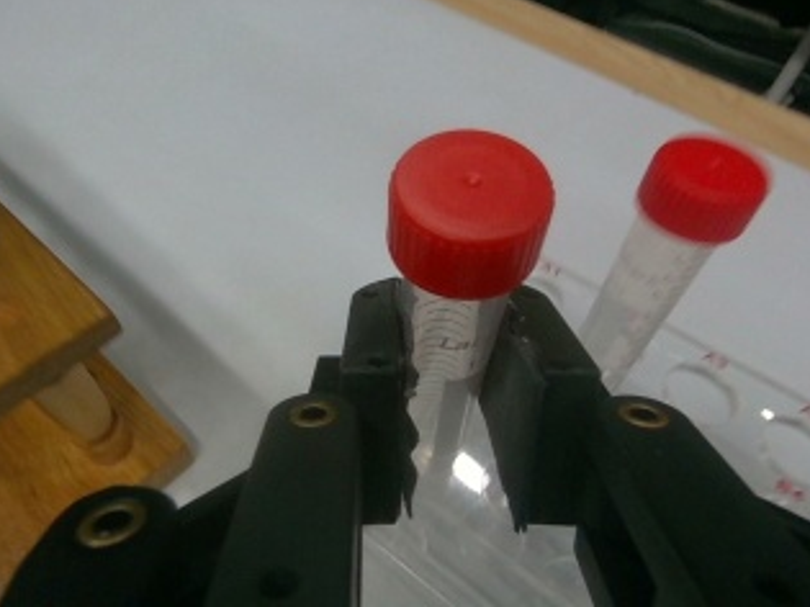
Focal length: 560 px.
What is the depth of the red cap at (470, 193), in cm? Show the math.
Real span: about 1.8 cm
Edge pixels: (470, 132), (470, 299)
Span in pixels = 299 - 132 = 167 px
Depth = focal length * real span / span in pixels = 560 * 1.8 / 167 = 6.0 cm
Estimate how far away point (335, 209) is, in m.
0.273
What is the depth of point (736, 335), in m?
0.237
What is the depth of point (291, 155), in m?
0.297
